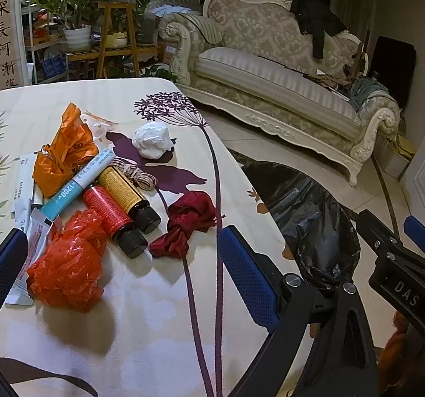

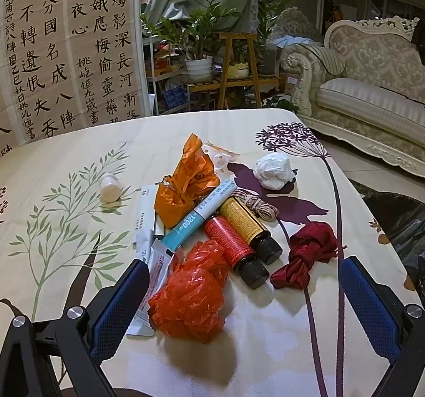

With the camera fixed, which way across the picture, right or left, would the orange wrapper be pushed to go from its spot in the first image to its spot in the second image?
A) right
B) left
A

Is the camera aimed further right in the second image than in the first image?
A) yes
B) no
B

